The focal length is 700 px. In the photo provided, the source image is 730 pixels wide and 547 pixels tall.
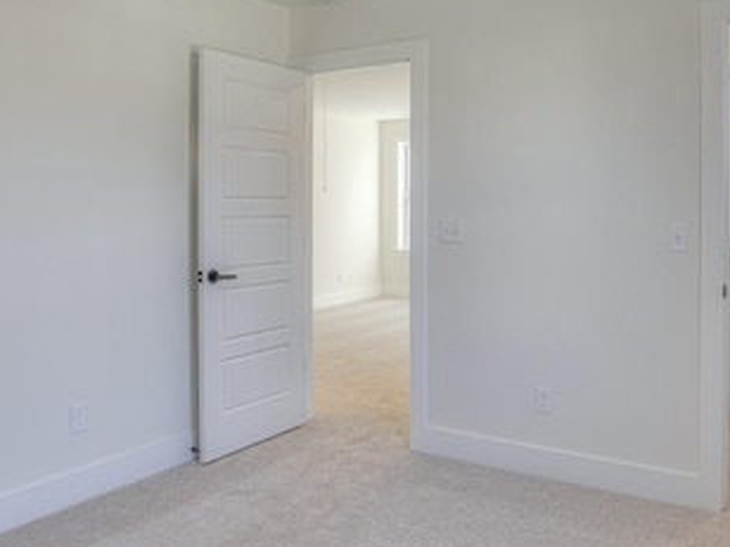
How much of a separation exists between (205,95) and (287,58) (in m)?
0.79

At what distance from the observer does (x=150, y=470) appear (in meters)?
3.48

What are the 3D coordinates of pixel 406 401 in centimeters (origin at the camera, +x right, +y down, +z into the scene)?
(28, 81, 461)

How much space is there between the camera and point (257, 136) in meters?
3.73

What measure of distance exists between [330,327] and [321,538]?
14.6 feet

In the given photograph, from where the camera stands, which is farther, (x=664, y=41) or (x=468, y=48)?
(x=468, y=48)

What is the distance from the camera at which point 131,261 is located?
333 centimetres

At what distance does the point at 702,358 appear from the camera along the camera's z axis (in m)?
2.90

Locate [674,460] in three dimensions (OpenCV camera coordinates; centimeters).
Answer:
(134, 80, 301)

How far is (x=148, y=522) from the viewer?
9.81 ft

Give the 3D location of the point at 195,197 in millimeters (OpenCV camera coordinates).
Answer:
(-842, -394, 3565)

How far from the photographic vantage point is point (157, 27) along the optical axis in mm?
3323

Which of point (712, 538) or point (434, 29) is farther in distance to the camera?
point (434, 29)

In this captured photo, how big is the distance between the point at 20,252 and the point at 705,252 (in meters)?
2.80

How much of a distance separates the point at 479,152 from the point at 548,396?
1.22 m

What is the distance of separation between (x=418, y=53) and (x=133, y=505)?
2484 mm

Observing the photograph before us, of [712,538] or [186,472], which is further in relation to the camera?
[186,472]

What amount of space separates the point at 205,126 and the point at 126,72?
434mm

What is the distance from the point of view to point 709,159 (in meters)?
2.79

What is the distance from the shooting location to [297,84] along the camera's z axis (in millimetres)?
3934

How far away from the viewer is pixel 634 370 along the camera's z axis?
3.08 m
